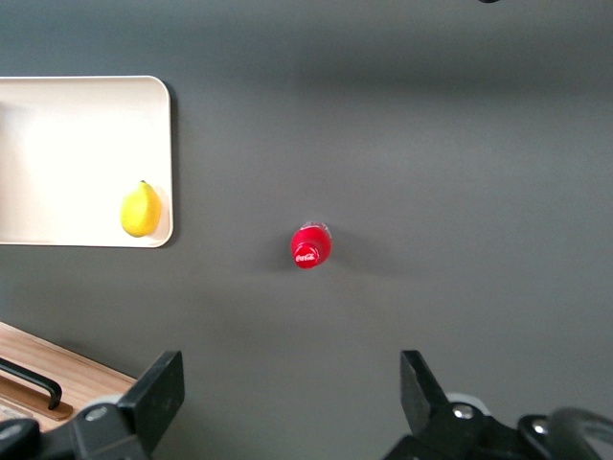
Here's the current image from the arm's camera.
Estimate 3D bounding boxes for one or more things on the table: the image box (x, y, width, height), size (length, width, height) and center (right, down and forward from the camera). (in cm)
- red coca-cola bottle: [290, 222, 41, 47]; [4.5, 3.9, 18.2]; [0.7, 1.2, 48.5] cm

